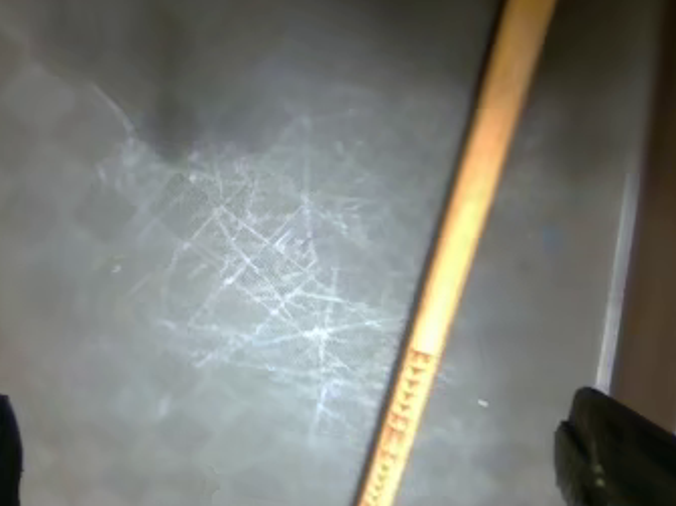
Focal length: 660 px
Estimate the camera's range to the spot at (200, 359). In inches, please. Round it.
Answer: 6
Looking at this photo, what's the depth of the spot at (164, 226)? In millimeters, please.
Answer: 142
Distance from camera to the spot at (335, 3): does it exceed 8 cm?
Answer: yep
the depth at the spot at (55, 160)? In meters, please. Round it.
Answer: 0.14
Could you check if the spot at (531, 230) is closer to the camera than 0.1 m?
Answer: nope
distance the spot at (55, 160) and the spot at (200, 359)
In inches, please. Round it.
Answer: 2
